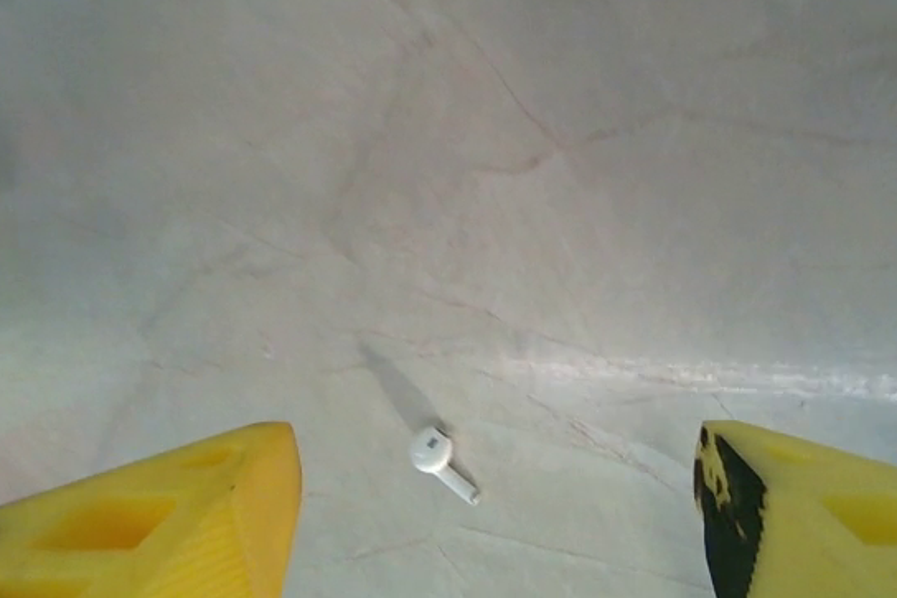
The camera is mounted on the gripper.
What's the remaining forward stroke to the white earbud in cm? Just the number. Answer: 11.5
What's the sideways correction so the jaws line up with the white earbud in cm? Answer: left: 2.2
